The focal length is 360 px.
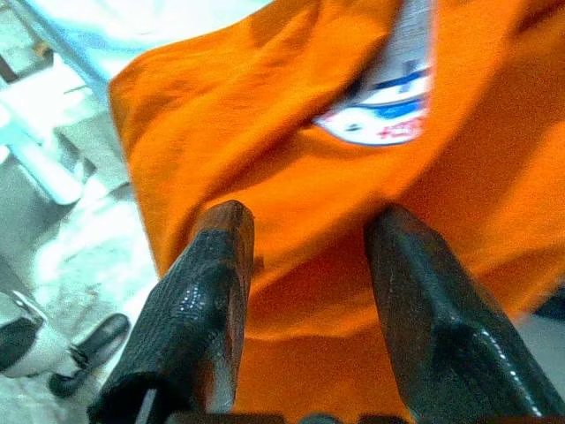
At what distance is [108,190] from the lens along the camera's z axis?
0.980 metres

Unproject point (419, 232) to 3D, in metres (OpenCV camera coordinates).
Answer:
(0.029, 0.005, 0.075)

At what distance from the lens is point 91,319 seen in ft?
2.635

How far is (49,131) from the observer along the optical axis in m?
1.049

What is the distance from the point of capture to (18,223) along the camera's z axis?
92.0 cm

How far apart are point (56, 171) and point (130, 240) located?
26.0 centimetres

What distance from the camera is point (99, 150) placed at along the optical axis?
1.027m

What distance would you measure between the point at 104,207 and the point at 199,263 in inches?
38.89

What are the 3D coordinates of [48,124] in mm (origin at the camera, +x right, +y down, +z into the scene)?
(-687, -248, 1046)

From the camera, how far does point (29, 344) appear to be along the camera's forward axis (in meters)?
0.495

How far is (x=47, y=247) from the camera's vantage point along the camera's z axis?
0.890 m

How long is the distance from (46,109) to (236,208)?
123.9cm

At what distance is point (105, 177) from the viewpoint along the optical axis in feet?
3.282

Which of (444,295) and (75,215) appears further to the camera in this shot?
(75,215)

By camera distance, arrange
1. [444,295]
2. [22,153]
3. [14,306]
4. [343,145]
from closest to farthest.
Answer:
[444,295]
[343,145]
[14,306]
[22,153]

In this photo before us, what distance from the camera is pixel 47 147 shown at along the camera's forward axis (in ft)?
3.353

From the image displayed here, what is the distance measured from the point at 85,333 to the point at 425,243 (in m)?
0.895

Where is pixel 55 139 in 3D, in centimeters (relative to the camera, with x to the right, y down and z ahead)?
(-66.0, -20.2, 103.6)

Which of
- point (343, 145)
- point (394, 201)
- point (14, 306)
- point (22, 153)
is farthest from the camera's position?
point (22, 153)

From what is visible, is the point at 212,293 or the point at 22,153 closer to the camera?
the point at 212,293

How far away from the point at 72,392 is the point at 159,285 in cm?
84.7

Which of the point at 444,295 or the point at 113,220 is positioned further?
the point at 113,220
